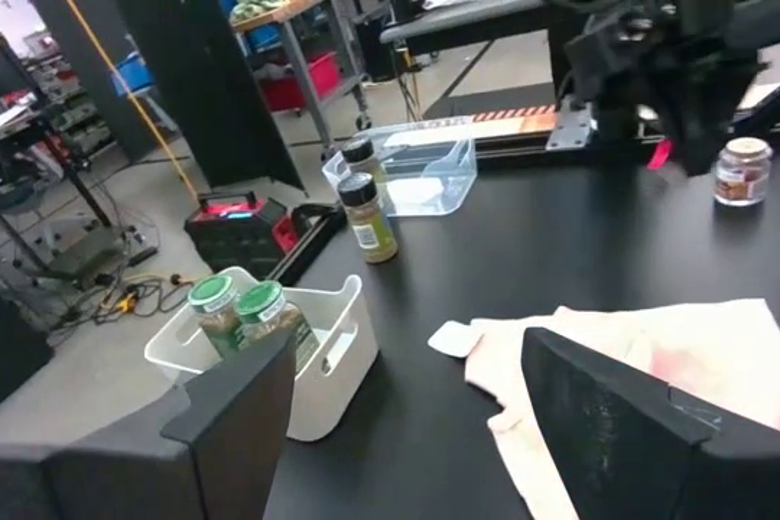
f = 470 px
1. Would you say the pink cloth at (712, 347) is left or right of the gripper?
right
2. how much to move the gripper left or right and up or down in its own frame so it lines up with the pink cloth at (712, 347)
right: 244 millimetres; down: 119 millimetres
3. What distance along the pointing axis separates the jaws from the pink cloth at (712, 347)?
205 millimetres
